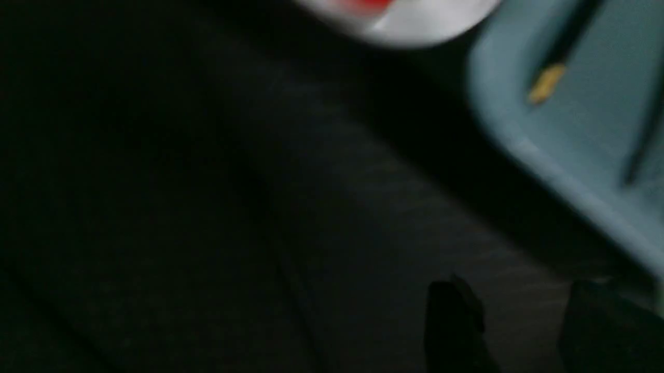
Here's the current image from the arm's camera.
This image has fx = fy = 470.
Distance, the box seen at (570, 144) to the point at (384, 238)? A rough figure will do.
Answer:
~11 cm.
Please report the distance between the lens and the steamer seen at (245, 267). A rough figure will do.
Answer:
Not in this picture.
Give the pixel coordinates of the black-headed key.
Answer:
No black-headed key visible.
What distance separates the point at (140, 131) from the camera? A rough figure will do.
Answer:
~21 cm.
